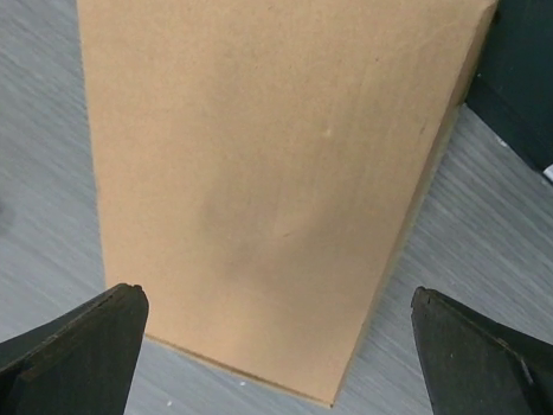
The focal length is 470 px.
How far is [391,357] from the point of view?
0.827 ft

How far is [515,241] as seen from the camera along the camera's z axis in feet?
0.65

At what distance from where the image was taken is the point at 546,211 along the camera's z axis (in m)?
0.19

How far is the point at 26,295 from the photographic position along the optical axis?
12.31 inches

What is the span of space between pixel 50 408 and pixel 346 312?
12.9cm

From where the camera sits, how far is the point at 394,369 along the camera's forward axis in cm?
25.6

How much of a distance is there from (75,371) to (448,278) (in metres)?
0.17

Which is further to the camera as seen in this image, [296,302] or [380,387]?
[380,387]

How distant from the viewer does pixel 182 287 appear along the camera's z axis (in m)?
0.22

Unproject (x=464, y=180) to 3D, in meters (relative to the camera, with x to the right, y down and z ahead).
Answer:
(0.078, -0.011, 0.192)

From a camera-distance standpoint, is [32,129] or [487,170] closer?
[487,170]

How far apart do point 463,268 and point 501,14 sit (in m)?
0.11

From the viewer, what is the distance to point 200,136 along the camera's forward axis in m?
0.18

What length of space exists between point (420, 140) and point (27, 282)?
27.2 centimetres

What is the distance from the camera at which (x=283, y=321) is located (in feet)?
0.68

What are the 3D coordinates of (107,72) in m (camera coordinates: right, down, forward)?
(-0.062, -0.049, 0.175)

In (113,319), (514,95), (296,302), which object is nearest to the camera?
(113,319)

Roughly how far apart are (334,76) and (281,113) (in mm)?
22

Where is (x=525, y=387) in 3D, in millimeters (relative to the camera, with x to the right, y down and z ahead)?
(44, 32, 78)

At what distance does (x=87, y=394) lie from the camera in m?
0.10

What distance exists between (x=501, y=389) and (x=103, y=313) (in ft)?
0.30

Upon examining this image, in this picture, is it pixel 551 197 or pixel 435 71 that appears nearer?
pixel 435 71

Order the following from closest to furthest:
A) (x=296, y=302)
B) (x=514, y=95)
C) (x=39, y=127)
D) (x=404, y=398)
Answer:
(x=514, y=95) < (x=296, y=302) < (x=39, y=127) < (x=404, y=398)
